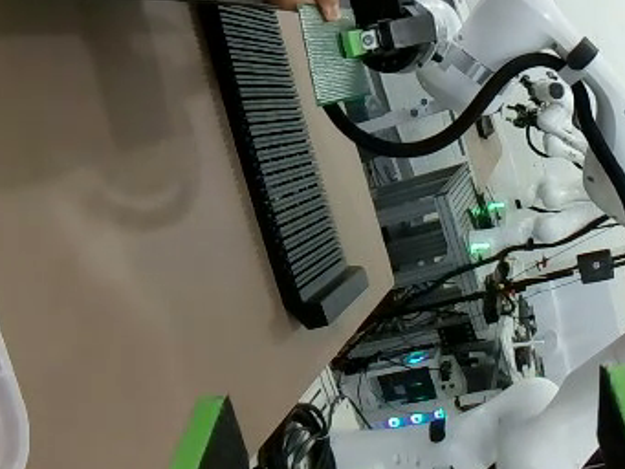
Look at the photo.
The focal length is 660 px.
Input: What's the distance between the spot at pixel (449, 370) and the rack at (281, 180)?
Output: The distance of the spot at pixel (449, 370) from the rack at (281, 180) is about 2287 mm.
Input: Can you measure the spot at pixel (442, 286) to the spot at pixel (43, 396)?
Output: From the spot at pixel (442, 286) to the spot at pixel (43, 396) it is 2383 mm.
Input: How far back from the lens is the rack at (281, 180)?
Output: From the lens, the rack at (281, 180) is about 825 mm away.
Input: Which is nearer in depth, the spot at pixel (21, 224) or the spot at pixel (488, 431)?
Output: Out of the spot at pixel (21, 224) and the spot at pixel (488, 431), closest to the camera is the spot at pixel (21, 224).
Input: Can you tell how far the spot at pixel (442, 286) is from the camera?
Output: The distance between the camera and the spot at pixel (442, 286) comes out to 2703 mm.
